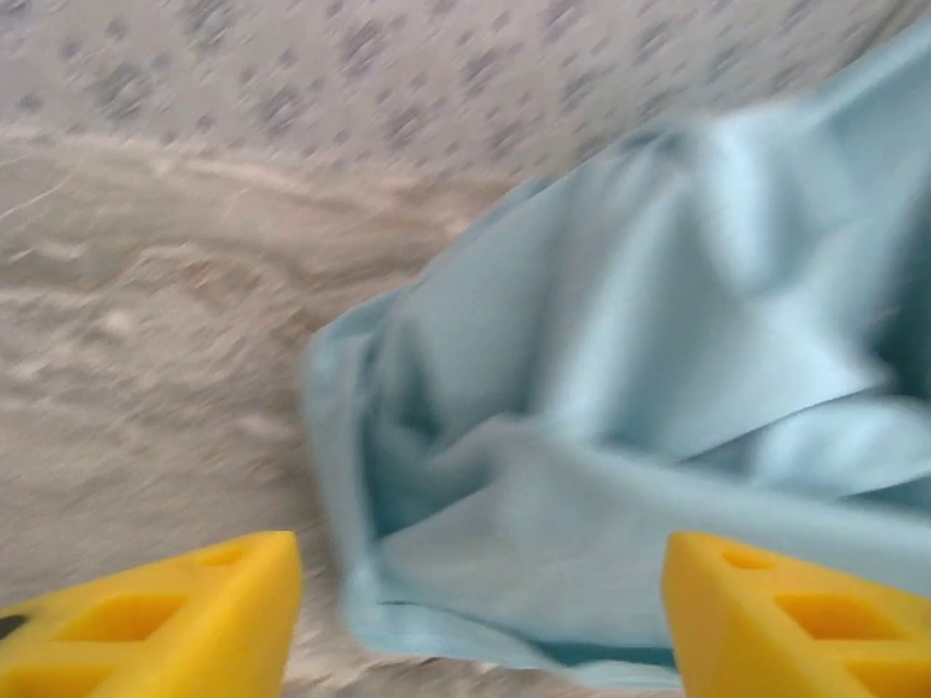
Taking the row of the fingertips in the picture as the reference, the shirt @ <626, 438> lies above it.
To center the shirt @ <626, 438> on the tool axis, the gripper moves 4.2 centimeters right and 2.3 centimeters down.
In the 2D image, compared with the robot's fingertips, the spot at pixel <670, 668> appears lower.
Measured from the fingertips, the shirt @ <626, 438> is 8.5 centimeters away.
